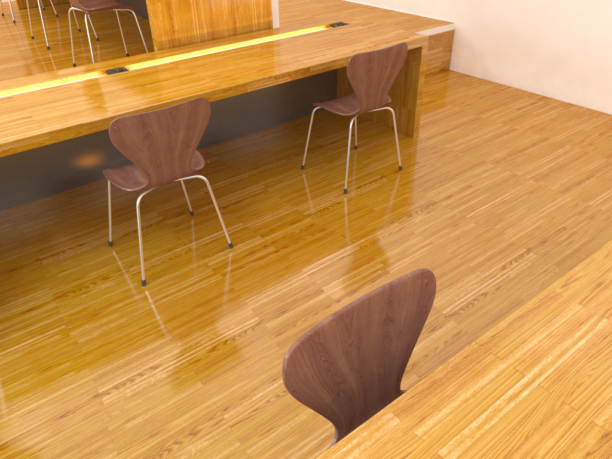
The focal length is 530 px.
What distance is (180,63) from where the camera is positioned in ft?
8.64

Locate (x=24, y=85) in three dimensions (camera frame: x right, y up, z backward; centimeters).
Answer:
(-127, 65, -239)

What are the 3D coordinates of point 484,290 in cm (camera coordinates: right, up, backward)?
(70, -24, -207)

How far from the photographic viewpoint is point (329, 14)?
462 centimetres

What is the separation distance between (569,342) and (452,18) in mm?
3836

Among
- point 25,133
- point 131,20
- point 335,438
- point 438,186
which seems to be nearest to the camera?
point 335,438

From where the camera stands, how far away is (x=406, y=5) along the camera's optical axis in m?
4.58

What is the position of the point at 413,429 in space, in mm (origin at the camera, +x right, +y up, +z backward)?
(175, -324, -858)

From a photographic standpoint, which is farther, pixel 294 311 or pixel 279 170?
pixel 279 170

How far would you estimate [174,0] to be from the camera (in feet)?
9.17

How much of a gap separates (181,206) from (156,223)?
0.18m

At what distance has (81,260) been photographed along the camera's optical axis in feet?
7.49

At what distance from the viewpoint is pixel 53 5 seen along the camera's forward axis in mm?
4699

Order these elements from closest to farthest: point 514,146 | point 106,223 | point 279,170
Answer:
point 106,223 → point 279,170 → point 514,146

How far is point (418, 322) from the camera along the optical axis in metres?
1.11

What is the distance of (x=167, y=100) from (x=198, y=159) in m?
0.27

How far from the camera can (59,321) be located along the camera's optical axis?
6.45ft

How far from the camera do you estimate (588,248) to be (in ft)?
7.51

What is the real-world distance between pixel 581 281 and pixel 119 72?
7.19ft

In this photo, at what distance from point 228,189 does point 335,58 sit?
0.86m

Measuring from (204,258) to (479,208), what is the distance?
1336 millimetres

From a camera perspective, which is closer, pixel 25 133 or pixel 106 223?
pixel 25 133

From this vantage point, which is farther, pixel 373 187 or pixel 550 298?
pixel 373 187
